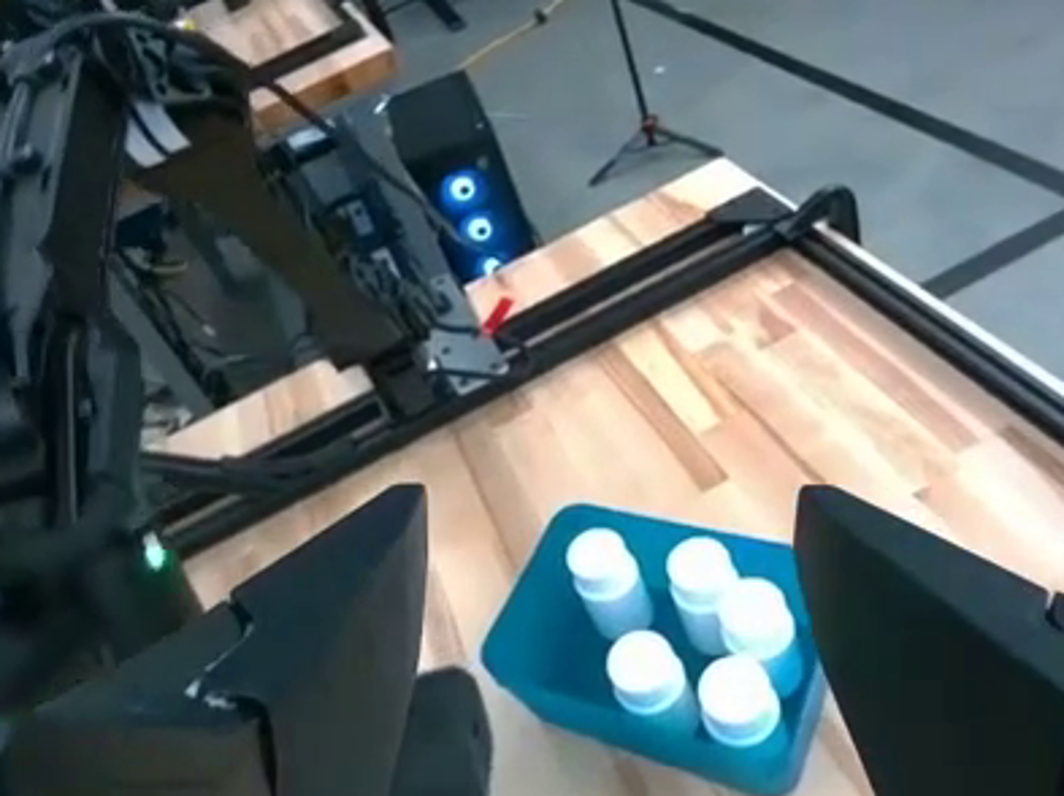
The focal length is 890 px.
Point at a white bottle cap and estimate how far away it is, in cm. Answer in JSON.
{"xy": [645, 672], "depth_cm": 46.7}
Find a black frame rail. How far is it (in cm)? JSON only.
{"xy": [754, 228], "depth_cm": 81.3}
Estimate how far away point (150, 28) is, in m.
0.41
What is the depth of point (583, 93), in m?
3.30
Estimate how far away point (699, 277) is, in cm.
80.0
